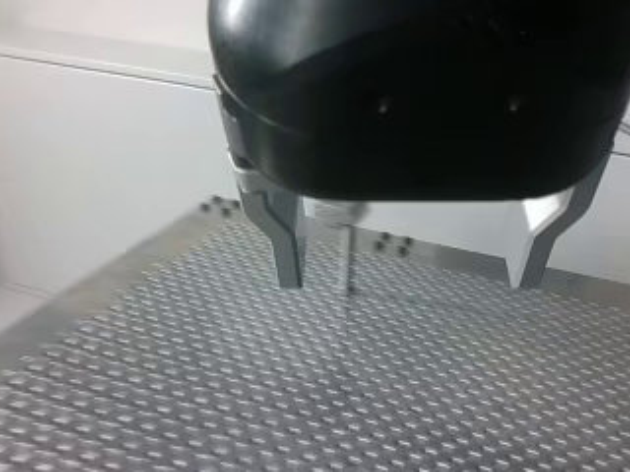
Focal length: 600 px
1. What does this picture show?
A two-fingered gripper hangs above a textured metal surface, with a thin upright piece and a few small dark bits near pale walls.
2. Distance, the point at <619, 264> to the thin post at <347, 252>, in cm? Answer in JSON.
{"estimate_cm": 63.4}
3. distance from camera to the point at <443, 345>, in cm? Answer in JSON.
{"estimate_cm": 55.4}
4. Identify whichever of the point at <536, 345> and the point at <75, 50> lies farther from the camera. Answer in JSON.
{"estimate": "point at <75, 50>"}
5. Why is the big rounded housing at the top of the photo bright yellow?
The housing at the top isn't yellow; it is black.
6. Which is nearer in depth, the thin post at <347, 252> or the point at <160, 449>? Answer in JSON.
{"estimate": "point at <160, 449>"}
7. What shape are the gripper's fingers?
Bent, narrowing toward the tips
